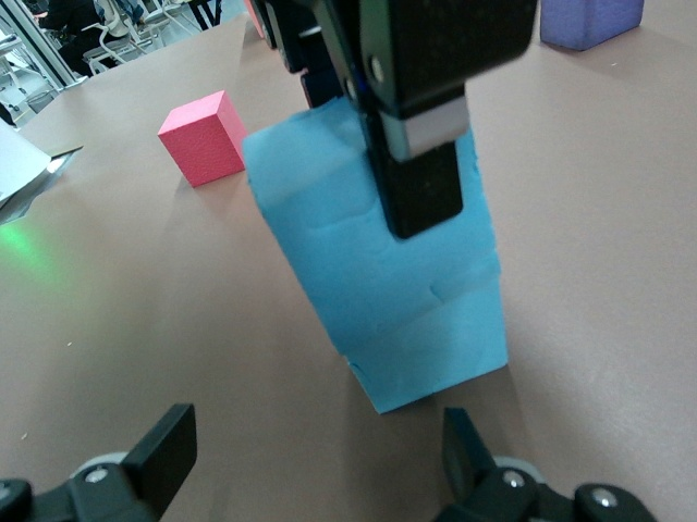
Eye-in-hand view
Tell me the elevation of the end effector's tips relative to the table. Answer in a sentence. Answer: The tips are 31 mm up.
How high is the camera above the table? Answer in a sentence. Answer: The camera is at 176 mm.
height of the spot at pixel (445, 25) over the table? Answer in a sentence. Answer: It's 150 mm up.
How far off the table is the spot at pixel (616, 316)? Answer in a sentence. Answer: It's 0 mm up.
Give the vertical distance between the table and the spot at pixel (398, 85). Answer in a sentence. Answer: Its height is 143 mm.
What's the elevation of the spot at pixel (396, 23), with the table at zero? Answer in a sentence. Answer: It's 154 mm up.
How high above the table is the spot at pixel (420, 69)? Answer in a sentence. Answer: Its height is 144 mm.
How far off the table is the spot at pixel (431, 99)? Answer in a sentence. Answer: It's 136 mm up.
